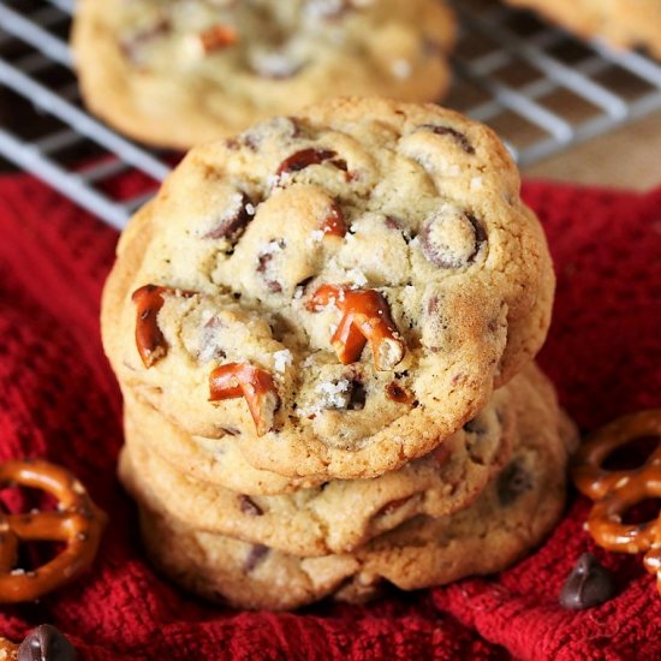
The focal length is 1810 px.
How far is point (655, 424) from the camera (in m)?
0.35
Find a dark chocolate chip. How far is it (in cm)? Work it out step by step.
Pixel: (452, 238)
Edge pixels: (422, 248), (483, 228)
Apparent span = sqrt((483 - 422)**2 + (248 - 228)**2) = 64 px
Physical span ~ 1.1 cm
Distance = focal length * physical span / apparent span = 1810 * 1.1 / 64 = 31.1 cm
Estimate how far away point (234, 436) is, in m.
0.31
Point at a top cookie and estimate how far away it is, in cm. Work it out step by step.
Pixel: (333, 286)
Edge pixels: (106, 347), (542, 232)
Apparent span = sqrt((542 - 106)**2 + (347 - 232)**2) = 451 px
Physical span ~ 7.7 cm
Distance = focal length * physical span / apparent span = 1810 * 7.7 / 451 = 30.9 cm
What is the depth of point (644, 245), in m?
0.39
